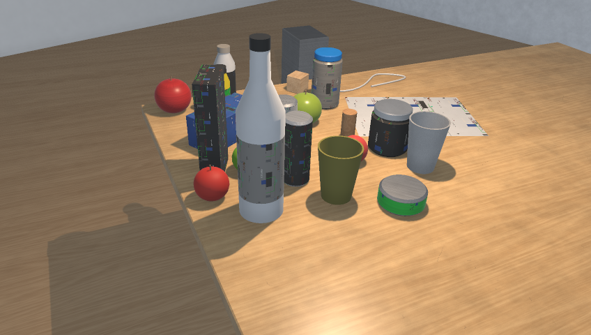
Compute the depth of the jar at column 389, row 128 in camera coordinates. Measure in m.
0.939
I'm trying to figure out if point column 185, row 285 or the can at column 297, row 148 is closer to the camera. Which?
can at column 297, row 148
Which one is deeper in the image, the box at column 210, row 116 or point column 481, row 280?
box at column 210, row 116
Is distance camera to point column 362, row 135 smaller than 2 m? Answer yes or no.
Yes.
